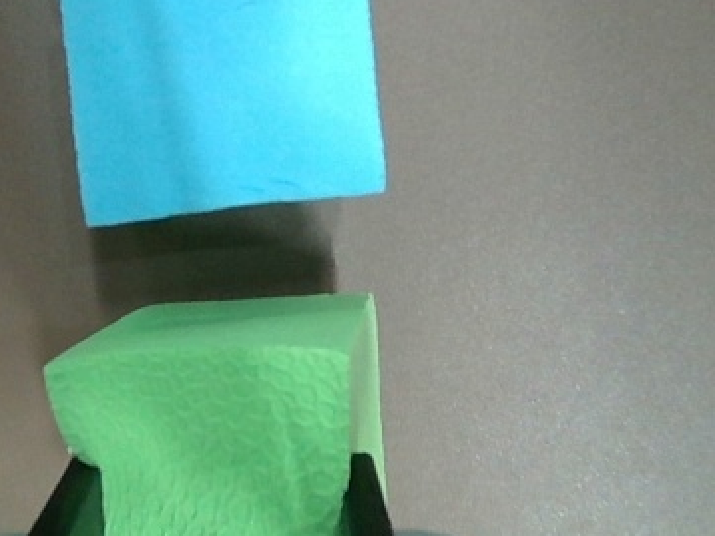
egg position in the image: can't see any egg
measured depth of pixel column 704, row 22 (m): 0.215
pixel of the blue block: column 224, row 56
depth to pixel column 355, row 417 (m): 0.149
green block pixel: column 222, row 467
